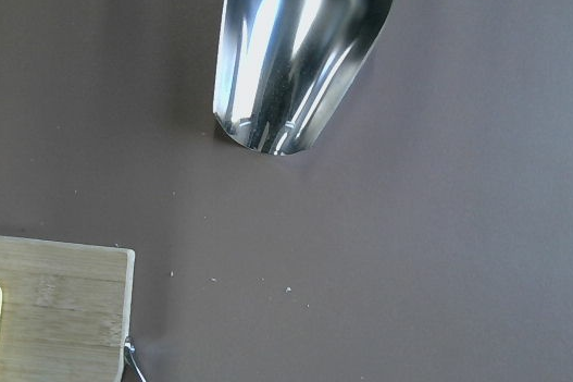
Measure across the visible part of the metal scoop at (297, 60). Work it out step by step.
True size: about 8.8 cm
Edge pixels: (218, 53), (361, 66)
Size in pixels = sqrt((361 - 218)^2 + (66 - 53)^2) = 144 px
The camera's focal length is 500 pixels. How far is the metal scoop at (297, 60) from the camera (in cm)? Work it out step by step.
Depth = focal length * true size / size in pixels = 500 * 8.8 / 144 = 30.6 cm
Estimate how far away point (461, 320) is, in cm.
34.4
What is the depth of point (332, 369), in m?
0.35
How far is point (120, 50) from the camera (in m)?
0.34
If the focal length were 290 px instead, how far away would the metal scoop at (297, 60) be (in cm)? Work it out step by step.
Depth = focal length * true size / size in pixels = 290 * 8.8 / 144 = 17.7 cm
